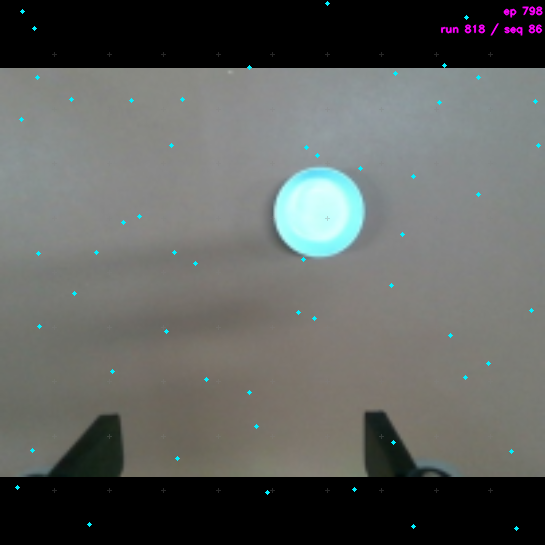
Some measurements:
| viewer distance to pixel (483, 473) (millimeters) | 682 |
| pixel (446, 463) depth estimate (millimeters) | 682 |
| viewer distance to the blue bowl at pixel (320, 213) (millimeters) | 592 |
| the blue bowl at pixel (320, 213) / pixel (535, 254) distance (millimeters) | 315 |
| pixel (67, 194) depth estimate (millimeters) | 609 |
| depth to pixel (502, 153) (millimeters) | 558 |
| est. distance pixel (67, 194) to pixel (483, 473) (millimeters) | 800 |
